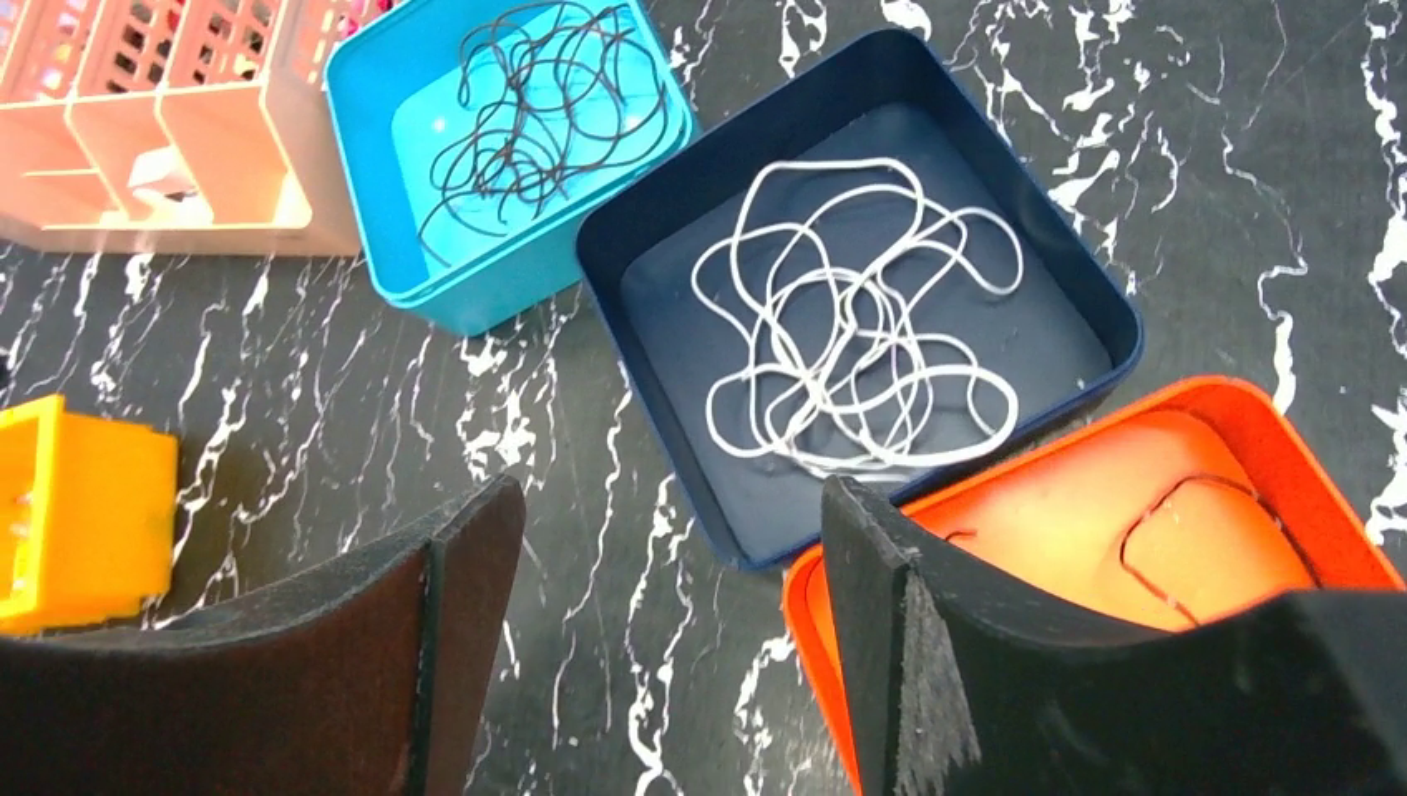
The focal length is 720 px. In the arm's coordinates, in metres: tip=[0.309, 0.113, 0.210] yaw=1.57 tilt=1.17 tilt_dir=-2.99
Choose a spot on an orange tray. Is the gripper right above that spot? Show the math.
Orange tray: pixel (1029, 514)
Where the gripper would land: (825, 550)
Offset right in the picture ≈ 0.087 m
Offset up in the picture ≈ 0.011 m
Picture right, in the arm's axes = (cos(yaw), sin(yaw)) = (cos(1.57), sin(1.57)) = (0.001, 1.000)
Picture up, in the arm's axes = (-sin(yaw), cos(yaw)) = (-1.000, 0.001)
Move = offset right × picture right + offset up × picture up = 0.087 × (0.001, 1.000) + 0.011 × (-1.000, 0.001) = (-0.011, 0.087) m
Goal = tip + move = (0.309, 0.113) + (-0.011, 0.087) = (0.298, 0.200) m
Distance to move = √((-0.011)² + 0.087²) = 0.088 m
Lined up (within 0.02 m)? 0.088 ≥ 0.02, so no
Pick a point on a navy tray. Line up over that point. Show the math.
Navy tray: pixel (656, 315)
Where the gripper would land: (825, 550)
Offset right in the picture ≈ -0.081 m
Offset up in the picture ≈ 0.123 m
Picture right, in the arm's axes = (cos(yaw), sin(yaw)) = (cos(1.57), sin(1.57)) = (0.001, 1.000)
Picture up, in the arm's axes = (-sin(yaw), cos(yaw)) = (-1.000, 0.001)
Move = offset right × picture right + offset up × picture up = -0.081 × (0.001, 1.000) + 0.123 × (-1.000, 0.001) = (-0.123, -0.081) m
Goal = tip + move = (0.309, 0.113) + (-0.123, -0.081) = (0.186, 0.032) m
Distance to move = √((-0.123)² + (-0.081)²) = 0.147 m
Already lined up (within 0.02 m)? 0.147 ≥ 0.02, so no
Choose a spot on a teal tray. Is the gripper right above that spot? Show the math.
Teal tray: pixel (390, 116)
Where the gripper would land: (825, 550)
Offset right in the picture ≈ -0.265 m
Offset up in the picture ≈ 0.286 m
Picture right, in the arm's axes = (cos(yaw), sin(yaw)) = (cos(1.57), sin(1.57)) = (0.001, 1.000)
Picture up, in the arm's axes = (-sin(yaw), cos(yaw)) = (-1.000, 0.001)
Move = offset right × picture right + offset up × picture up = -0.265 × (0.001, 1.000) + 0.286 × (-1.000, 0.001) = (-0.286, -0.265) m
Goal = tip + move = (0.309, 0.113) + (-0.286, -0.265) = (0.023, -0.152) m
Distance to move = √((-0.286)² + (-0.265)²) = 0.390 m
Lined up (within 0.02 m)? 0.390 ≥ 0.02, so no
